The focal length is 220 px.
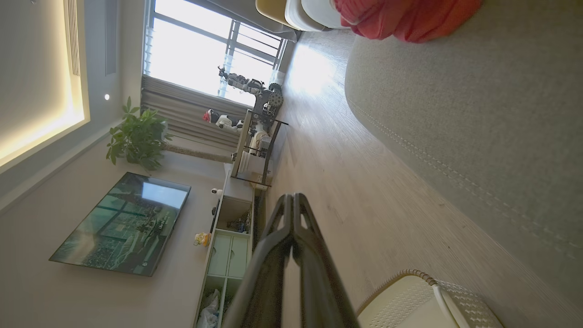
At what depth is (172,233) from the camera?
2.238 m

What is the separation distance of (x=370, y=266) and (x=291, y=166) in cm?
129.7

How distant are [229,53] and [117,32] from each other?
169.4 centimetres

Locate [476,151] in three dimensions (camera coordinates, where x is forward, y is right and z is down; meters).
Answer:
(0.198, 0.165, -0.010)

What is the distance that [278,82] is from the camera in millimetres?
3716

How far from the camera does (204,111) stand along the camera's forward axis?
12.407 feet

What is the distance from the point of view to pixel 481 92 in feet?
0.639

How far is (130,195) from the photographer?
2423 mm

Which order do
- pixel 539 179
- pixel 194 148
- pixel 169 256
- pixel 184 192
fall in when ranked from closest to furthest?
pixel 539 179, pixel 169 256, pixel 184 192, pixel 194 148

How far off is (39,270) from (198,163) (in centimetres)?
196.2

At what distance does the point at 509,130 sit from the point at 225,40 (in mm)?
4223

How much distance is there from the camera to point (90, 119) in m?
3.156

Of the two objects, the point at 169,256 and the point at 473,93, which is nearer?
the point at 473,93

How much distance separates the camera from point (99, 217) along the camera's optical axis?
209.3 cm

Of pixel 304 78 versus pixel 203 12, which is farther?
pixel 203 12

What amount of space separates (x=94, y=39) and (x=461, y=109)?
14.209 feet

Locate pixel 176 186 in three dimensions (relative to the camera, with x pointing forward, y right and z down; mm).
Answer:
(2740, -1386, 282)

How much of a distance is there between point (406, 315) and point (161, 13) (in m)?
4.666

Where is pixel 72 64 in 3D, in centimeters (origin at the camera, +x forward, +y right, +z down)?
(277.7, -277.3, -125.6)

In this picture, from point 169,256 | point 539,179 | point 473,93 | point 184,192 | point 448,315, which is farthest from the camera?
point 184,192

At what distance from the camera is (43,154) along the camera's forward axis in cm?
250.4

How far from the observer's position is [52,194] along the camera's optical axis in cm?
226.6

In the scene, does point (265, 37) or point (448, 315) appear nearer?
point (448, 315)
